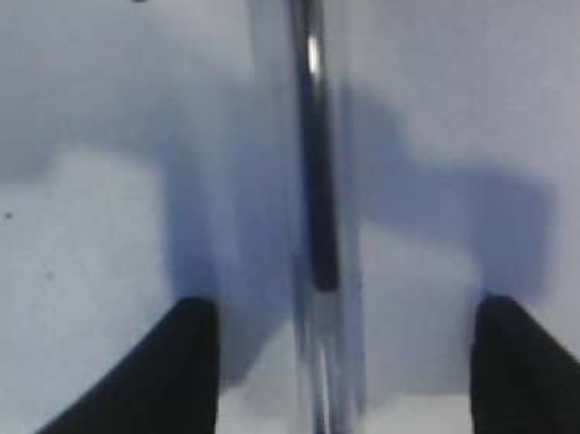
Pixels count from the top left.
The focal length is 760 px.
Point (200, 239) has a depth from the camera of 0.11 m.
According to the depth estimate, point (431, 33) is 0.10 m from the camera.
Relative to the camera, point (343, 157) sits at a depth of 0.11 m.
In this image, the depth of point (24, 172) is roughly 0.11 m.
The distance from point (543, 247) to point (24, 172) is 0.08 m.
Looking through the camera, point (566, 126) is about 0.11 m away.
